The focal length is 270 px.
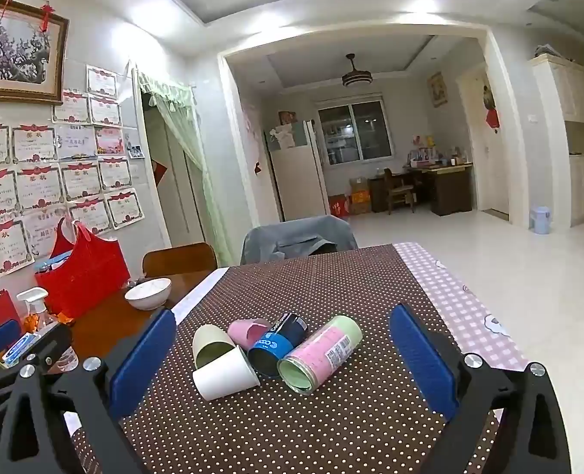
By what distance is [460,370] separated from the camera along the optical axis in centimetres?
6.6

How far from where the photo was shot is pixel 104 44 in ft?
3.429

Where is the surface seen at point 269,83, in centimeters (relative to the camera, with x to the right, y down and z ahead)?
(-33.4, -237.3, 364.7)

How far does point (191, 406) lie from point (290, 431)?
0.165 metres

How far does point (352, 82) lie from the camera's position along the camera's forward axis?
3169 millimetres

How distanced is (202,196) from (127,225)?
46.79 inches

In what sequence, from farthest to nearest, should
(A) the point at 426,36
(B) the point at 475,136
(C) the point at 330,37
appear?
(B) the point at 475,136, (A) the point at 426,36, (C) the point at 330,37

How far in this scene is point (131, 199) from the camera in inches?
54.00

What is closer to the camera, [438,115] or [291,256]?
[291,256]

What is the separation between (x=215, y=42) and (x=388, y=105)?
331.3 cm

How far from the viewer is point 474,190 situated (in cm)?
311.5

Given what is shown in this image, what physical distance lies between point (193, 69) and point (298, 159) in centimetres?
196.4

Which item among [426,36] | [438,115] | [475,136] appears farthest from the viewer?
[438,115]

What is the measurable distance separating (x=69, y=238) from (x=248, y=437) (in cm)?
116.1

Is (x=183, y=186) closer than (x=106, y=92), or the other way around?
(x=106, y=92)

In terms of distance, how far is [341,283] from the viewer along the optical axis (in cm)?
67.2

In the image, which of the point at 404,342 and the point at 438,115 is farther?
the point at 438,115

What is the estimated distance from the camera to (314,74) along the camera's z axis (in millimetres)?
3749

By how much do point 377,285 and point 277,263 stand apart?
395 mm

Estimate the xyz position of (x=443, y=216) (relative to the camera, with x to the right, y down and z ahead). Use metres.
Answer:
(2.141, -0.282, 3.334)

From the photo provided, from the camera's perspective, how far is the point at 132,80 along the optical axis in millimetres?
1380

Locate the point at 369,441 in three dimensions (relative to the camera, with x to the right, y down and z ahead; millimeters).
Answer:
(91, 235, 231)

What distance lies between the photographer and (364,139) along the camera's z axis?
4.470m
